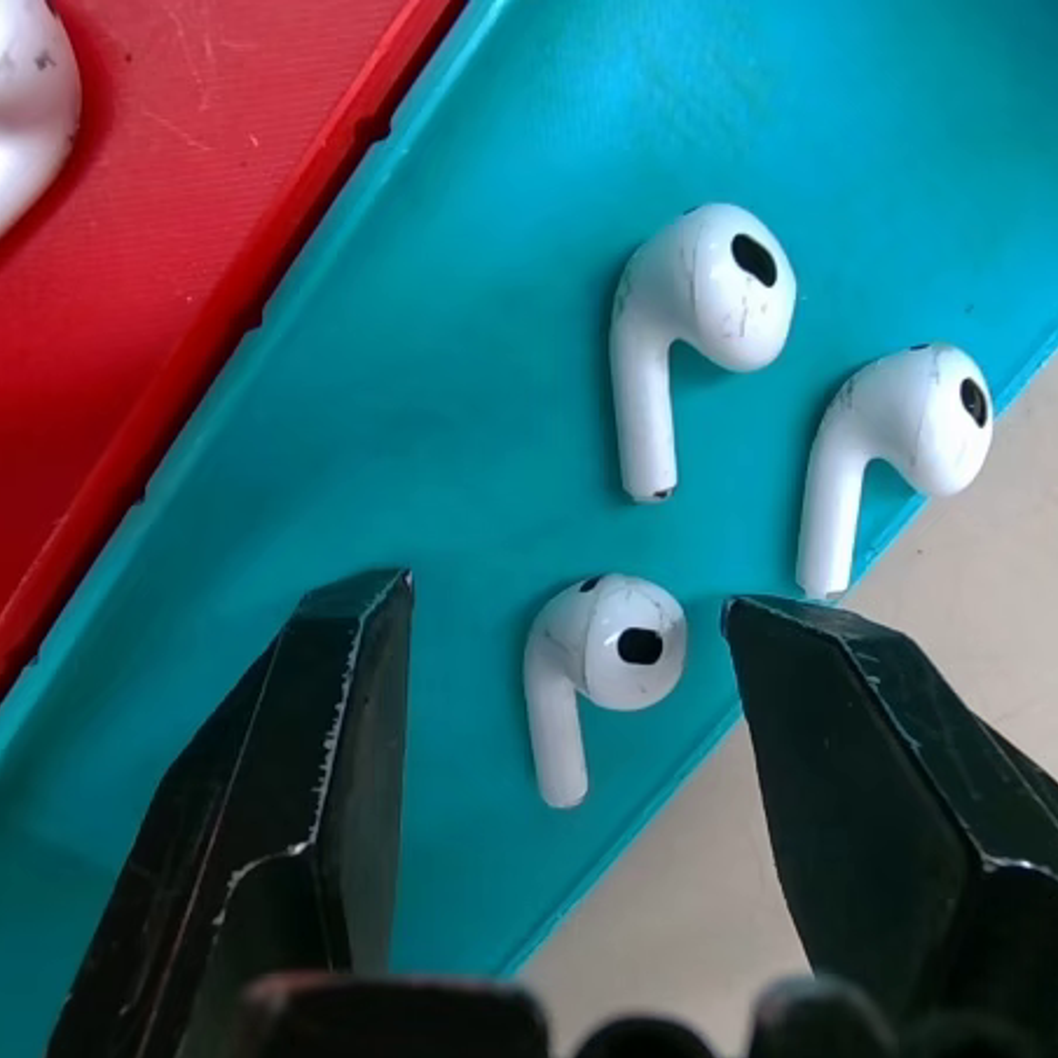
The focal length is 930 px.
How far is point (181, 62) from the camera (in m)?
0.09
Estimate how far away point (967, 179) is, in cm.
11.5
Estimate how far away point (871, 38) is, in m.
0.11
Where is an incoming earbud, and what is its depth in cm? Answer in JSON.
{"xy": [609, 637], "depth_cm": 10.7}
